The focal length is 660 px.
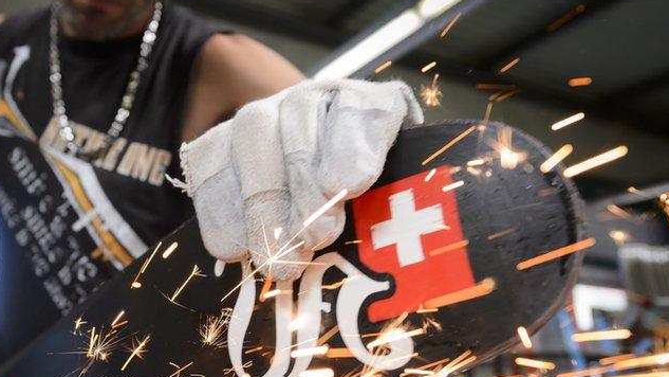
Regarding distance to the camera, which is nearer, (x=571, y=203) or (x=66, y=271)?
(x=571, y=203)

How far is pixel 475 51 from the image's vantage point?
148 inches

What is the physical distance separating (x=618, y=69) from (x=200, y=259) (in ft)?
14.1

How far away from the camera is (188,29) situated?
1.37 meters

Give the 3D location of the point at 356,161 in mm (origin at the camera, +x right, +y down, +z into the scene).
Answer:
(21, -26, 650)

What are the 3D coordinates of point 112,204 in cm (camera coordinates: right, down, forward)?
(-43, 3, 126)

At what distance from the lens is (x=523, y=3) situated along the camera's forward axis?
11.2 feet

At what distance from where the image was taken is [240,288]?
2.51 ft

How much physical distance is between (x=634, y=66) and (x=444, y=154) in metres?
4.08

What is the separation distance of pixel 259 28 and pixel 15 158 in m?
2.41

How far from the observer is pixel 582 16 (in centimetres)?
400

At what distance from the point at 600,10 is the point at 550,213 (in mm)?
3687

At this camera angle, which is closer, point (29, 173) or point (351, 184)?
point (351, 184)

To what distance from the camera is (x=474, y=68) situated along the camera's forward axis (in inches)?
132

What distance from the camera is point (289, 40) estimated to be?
145 inches

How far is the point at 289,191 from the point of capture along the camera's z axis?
0.70 m

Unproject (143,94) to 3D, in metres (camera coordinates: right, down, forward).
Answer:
(-0.39, -0.19, 1.32)

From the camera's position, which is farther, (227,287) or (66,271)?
(66,271)

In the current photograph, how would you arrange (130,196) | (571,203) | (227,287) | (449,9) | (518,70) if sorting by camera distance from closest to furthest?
(571,203)
(227,287)
(130,196)
(449,9)
(518,70)

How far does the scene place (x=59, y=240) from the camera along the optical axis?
131cm

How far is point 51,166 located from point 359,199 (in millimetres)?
865

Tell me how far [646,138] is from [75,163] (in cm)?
458

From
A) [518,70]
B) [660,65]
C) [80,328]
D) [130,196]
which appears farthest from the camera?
[660,65]
